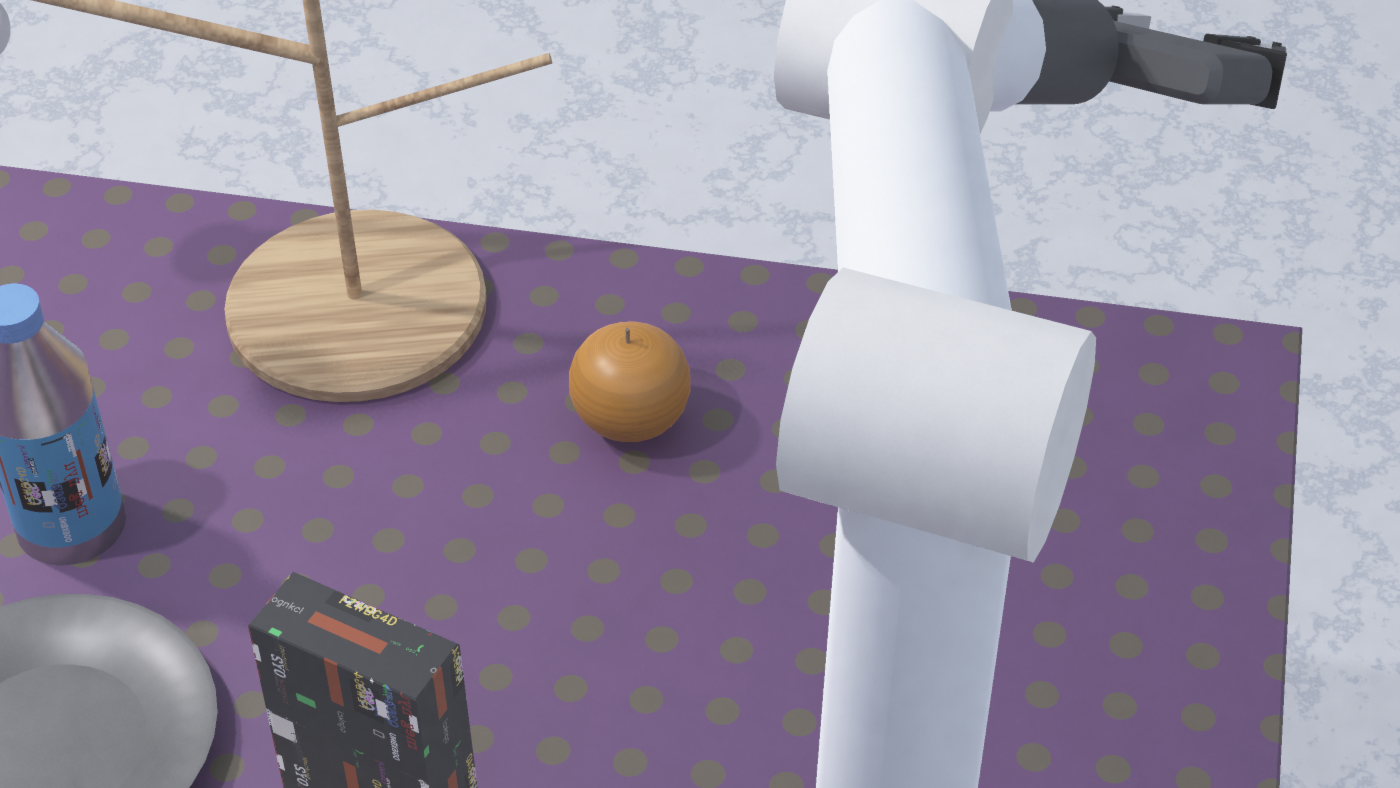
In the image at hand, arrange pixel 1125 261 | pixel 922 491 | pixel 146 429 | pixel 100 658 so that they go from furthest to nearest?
1. pixel 1125 261
2. pixel 146 429
3. pixel 100 658
4. pixel 922 491

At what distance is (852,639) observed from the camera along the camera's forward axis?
2.996 feet

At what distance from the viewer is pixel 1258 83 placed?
1.228m

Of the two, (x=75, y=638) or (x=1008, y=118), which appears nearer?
(x=75, y=638)

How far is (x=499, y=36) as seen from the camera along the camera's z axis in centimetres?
274.0

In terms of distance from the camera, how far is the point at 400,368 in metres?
1.506

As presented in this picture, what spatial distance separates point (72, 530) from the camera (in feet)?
4.619

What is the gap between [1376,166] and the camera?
101.81 inches

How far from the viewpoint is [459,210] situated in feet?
8.391

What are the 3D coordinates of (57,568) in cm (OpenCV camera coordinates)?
(-34.8, 9.4, 142.5)

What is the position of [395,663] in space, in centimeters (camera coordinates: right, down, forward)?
(-13.3, 11.8, 115.3)

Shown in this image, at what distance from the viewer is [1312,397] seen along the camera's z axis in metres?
2.373

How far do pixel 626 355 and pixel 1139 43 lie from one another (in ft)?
1.164

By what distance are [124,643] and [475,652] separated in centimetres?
18.3

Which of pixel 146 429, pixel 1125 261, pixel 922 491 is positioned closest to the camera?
pixel 922 491

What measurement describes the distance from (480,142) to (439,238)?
1060mm

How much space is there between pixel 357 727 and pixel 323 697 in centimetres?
2.1

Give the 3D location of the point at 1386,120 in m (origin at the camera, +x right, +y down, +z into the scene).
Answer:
(0.687, -0.274, 2.633)

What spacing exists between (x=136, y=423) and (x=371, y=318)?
14.7 centimetres

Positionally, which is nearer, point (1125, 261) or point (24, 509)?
point (24, 509)

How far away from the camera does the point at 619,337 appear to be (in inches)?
57.17

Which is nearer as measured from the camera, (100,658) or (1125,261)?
(100,658)

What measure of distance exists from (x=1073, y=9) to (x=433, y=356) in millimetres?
466
